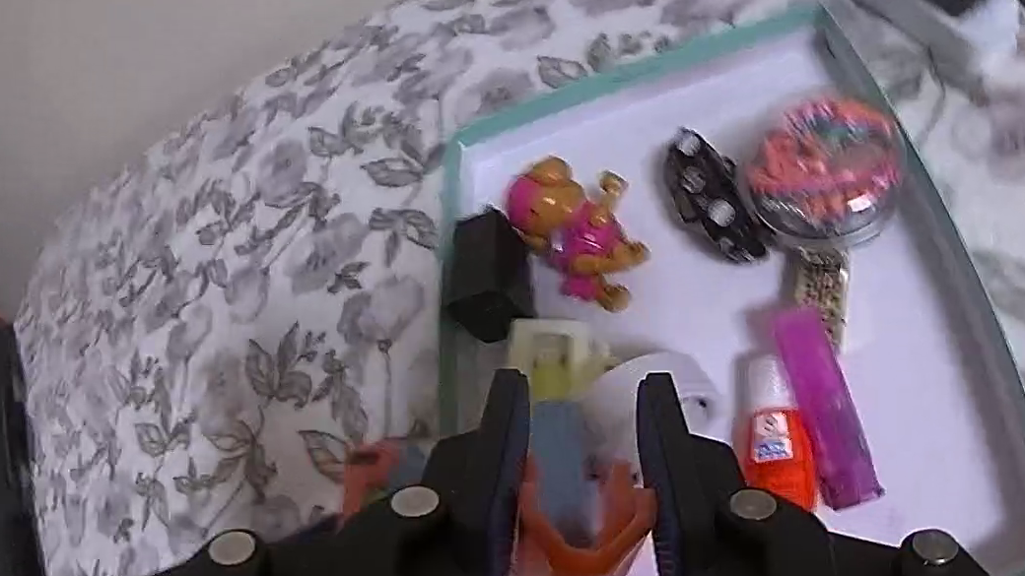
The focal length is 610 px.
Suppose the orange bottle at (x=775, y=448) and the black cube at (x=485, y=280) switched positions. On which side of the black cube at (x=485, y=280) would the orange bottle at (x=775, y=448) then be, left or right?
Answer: left
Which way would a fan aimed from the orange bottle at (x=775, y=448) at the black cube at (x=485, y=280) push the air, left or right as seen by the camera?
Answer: left
